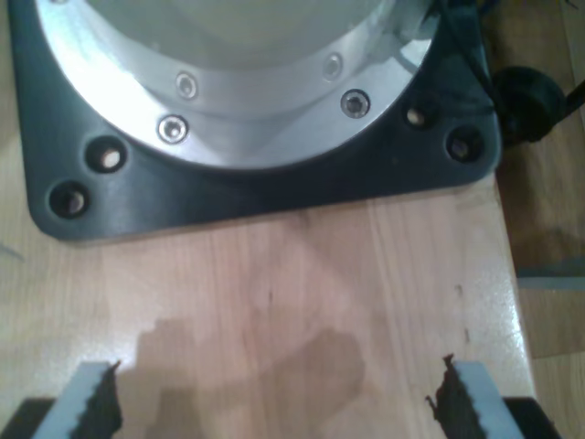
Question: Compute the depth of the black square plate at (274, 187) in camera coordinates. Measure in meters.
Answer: Roughly 0.159 meters.

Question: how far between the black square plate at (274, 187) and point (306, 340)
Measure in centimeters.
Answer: My estimate is 5.0 centimeters.

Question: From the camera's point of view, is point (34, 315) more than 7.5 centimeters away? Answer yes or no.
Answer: Yes

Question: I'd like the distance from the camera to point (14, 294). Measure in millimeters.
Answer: It's about 172 millimeters away.

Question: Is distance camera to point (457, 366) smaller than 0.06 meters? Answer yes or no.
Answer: No

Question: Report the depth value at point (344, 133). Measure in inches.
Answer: 6.2 inches.

